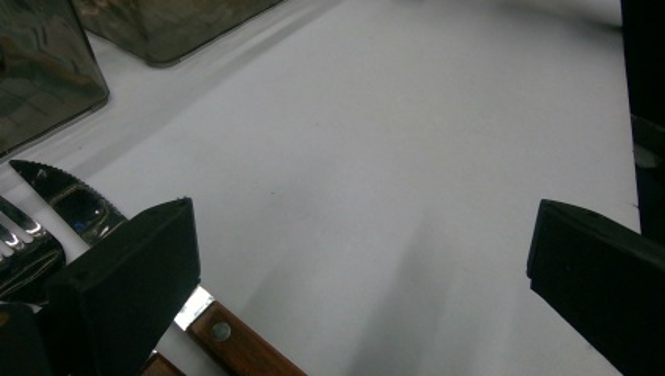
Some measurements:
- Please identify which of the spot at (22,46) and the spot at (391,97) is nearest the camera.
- the spot at (22,46)
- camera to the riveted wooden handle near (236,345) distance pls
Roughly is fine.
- around 11 centimeters
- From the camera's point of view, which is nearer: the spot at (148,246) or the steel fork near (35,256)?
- the spot at (148,246)
